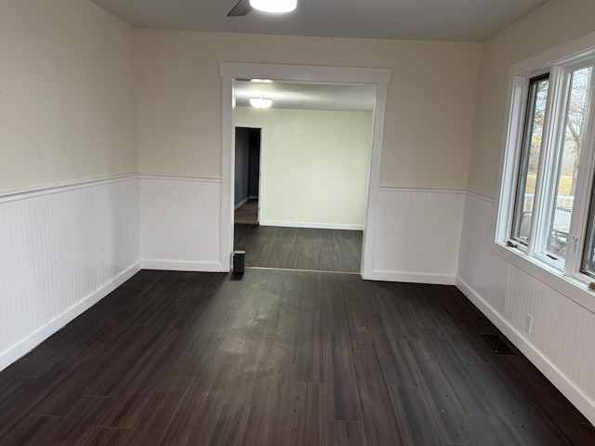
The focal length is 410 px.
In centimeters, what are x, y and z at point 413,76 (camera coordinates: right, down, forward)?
(122, -155, 437)

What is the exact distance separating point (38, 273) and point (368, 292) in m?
2.96

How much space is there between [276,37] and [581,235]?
10.9 ft

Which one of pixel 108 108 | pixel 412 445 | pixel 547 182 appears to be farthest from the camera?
pixel 108 108

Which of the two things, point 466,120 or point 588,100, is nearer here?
point 588,100

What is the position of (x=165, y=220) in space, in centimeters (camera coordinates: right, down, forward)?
(-151, -3, 470)

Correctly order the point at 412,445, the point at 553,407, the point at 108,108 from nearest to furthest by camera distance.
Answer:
the point at 412,445 → the point at 553,407 → the point at 108,108

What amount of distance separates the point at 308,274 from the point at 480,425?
9.29 ft

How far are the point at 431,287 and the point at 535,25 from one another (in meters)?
2.66

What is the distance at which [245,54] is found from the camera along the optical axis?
14.3 ft

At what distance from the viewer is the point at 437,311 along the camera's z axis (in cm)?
385

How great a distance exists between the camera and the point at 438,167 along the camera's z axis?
14.8 feet

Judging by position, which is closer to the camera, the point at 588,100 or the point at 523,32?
the point at 588,100

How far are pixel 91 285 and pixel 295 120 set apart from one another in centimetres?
547

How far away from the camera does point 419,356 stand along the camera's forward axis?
298cm

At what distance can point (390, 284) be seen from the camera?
15.1 ft

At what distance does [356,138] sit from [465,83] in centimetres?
379

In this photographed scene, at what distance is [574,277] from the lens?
2.58 meters

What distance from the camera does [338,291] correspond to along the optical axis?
14.1ft

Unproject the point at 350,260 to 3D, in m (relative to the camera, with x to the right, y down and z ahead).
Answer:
(0.74, 0.53, 5.80)

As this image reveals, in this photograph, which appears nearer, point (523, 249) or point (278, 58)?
point (523, 249)

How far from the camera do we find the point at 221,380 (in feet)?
8.38

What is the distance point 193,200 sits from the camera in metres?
4.66
